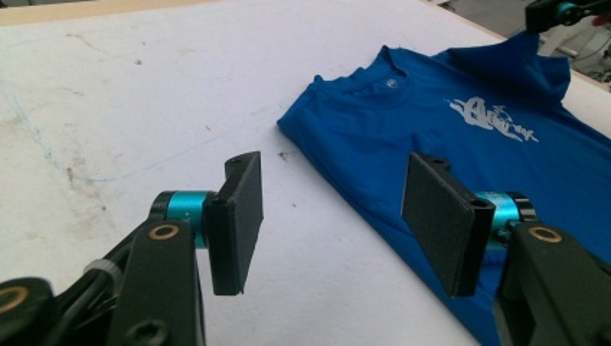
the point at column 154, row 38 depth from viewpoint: 29.8cm
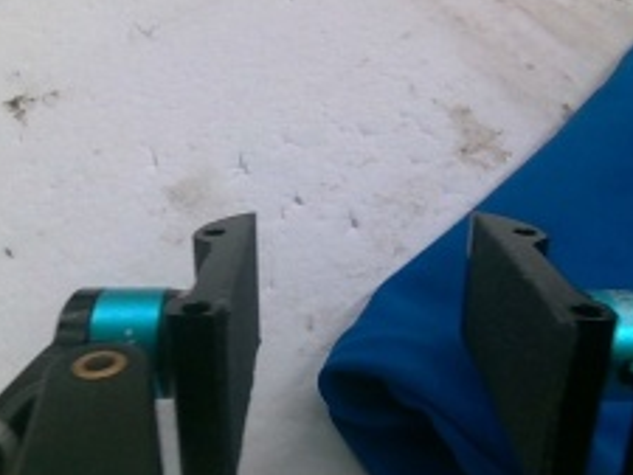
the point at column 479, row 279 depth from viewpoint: 10.0cm
